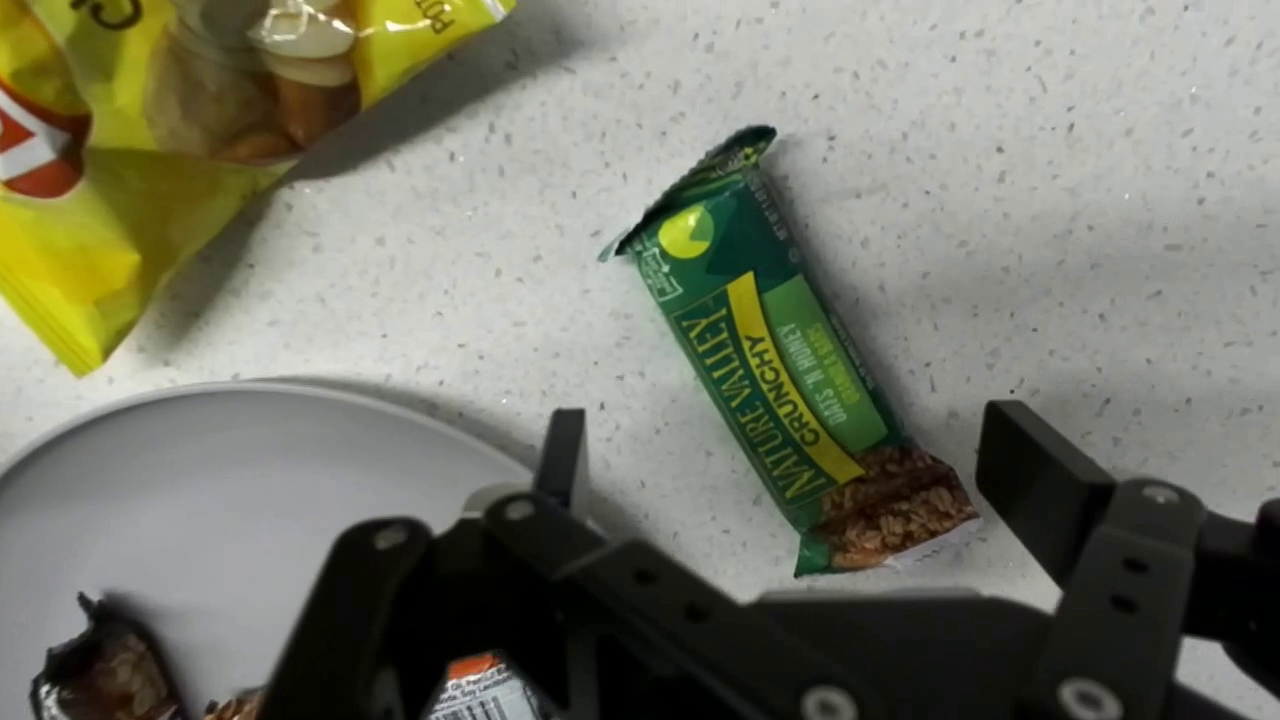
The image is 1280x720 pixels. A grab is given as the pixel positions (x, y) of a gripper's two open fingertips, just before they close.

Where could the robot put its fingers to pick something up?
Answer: [[690, 426], [885, 321]]

